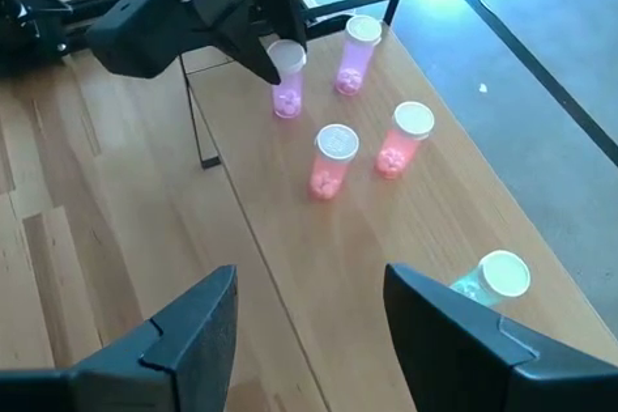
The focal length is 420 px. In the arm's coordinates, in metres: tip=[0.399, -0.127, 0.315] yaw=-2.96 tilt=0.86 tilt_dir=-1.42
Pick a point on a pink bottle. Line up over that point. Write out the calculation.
Pink bottle: pixel (413, 124)
Going straight down, the gripper lands at: (278, 395)
Gap right in the picture ≈ 0.081 m
Gap up in the picture ≈ 0.145 m
Picture right, in the arm's axes = (cos(yaw), sin(yaw)) = (cos(-2.96), sin(-2.96)) = (-0.984, -0.181)
Picture up, in the arm's axes = (-sin(yaw), cos(yaw)) = (0.181, -0.984)
Move = gap right · picture right + gap up · picture up = 0.081 · (-0.984, -0.181) + 0.145 · (0.181, -0.984) = (-0.053, -0.157) m
Target = tip + move = (0.399, -0.127) + (-0.053, -0.157) = (0.346, -0.284) m
Distance to move = √((-0.053)² + (-0.157)²) = 0.166 m
Already lined up (within 0.02 m)? 0.166 ≥ 0.02, so no
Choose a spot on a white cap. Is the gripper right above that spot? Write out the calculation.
White cap: pixel (337, 140)
Going straight down, the gripper lands at: (278, 395)
Gap right in the picture ≈ 0.031 m
Gap up in the picture ≈ 0.130 m
Picture right, in the arm's axes = (cos(yaw), sin(yaw)) = (cos(-2.96), sin(-2.96)) = (-0.984, -0.181)
Picture up, in the arm's axes = (-sin(yaw), cos(yaw)) = (0.181, -0.984)
Move = gap right · picture right + gap up · picture up = 0.031 · (-0.984, -0.181) + 0.130 · (0.181, -0.984) = (-0.007, -0.134) m
Target = tip + move = (0.399, -0.127) + (-0.007, -0.134) = (0.392, -0.261) m
Distance to move = √((-0.007)² + (-0.134)²) = 0.134 m
Lined up (within 0.02 m)? 0.134 ≥ 0.02, so no
